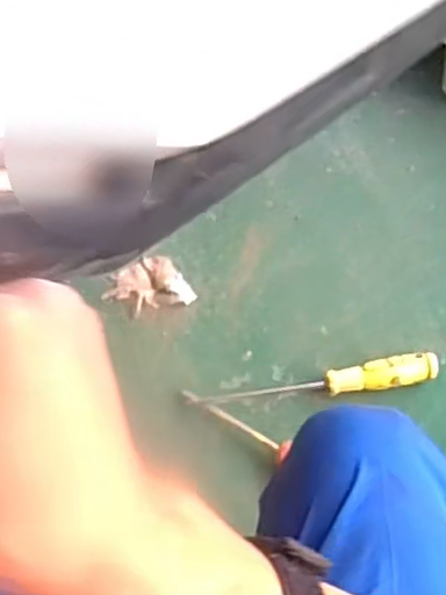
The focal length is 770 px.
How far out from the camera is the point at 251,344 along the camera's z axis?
799 millimetres

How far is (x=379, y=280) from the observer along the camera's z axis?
2.667 feet

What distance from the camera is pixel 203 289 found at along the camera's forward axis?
2.642 ft

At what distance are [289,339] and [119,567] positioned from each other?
23.56 inches

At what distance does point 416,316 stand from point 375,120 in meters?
0.209

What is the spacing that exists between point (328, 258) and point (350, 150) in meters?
0.114

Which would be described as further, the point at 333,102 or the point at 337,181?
the point at 337,181

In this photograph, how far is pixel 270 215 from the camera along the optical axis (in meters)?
0.821

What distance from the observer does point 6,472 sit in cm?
19.5

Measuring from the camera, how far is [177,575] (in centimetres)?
21.8

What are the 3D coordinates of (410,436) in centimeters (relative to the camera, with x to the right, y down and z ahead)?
(14.0, 10.3, 55.7)

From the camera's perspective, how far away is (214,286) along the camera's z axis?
0.807 m

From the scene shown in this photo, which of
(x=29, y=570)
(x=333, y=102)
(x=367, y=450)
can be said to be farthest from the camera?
(x=367, y=450)

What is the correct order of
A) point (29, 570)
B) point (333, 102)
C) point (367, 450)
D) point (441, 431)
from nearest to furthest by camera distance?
point (29, 570)
point (333, 102)
point (367, 450)
point (441, 431)

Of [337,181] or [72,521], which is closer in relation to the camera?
[72,521]

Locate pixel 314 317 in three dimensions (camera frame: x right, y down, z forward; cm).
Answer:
(9.6, 2.2, 80.6)

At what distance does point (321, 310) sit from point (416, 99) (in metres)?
0.244

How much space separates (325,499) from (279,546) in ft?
0.873

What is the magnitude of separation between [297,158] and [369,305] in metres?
0.169

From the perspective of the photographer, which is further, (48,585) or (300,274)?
(300,274)

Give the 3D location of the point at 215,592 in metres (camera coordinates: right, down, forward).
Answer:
(-0.003, 0.089, 0.224)

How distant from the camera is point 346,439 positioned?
53.6 cm

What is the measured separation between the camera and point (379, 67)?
0.302 metres
